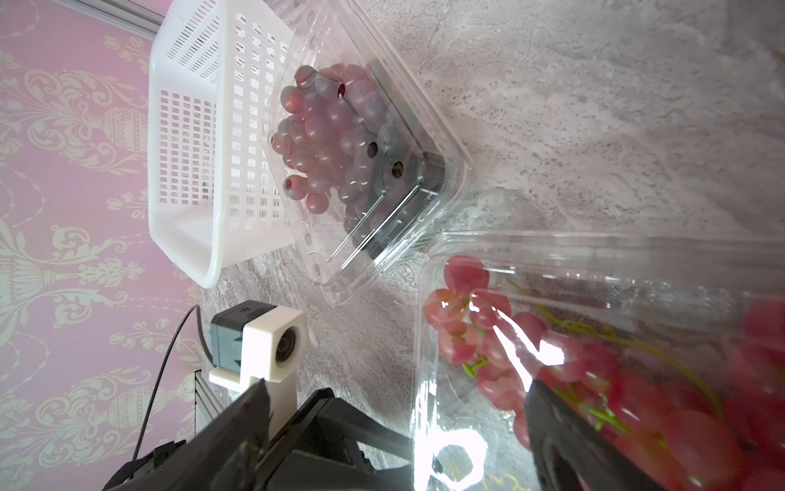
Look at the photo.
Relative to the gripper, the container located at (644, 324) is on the right.
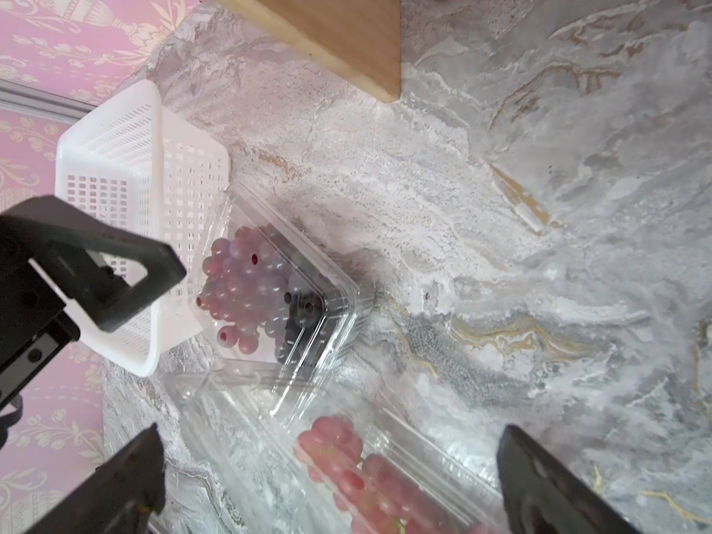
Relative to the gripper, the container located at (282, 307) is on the left.
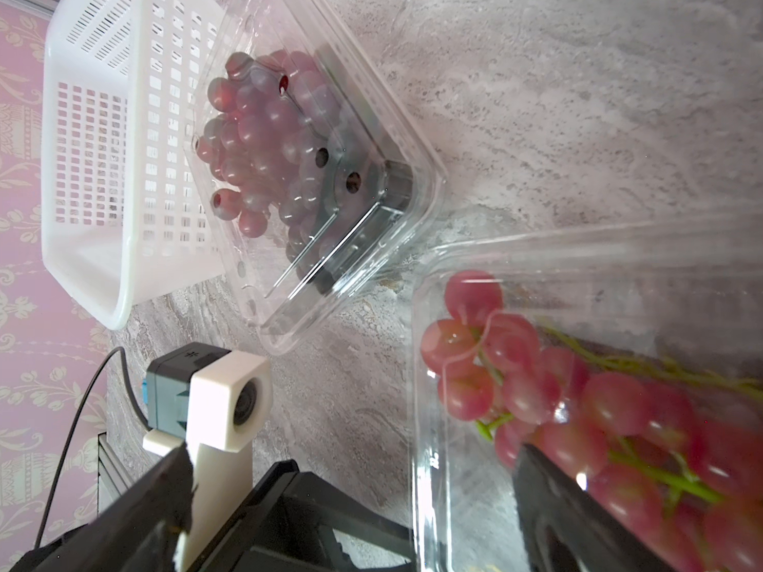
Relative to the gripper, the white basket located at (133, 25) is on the left.
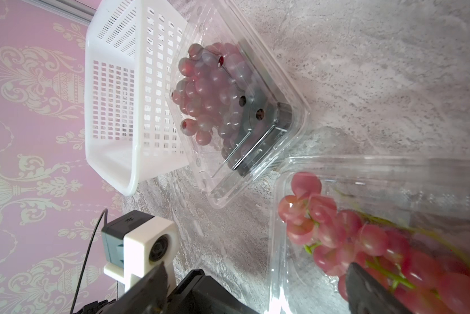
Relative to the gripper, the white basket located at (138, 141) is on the left.
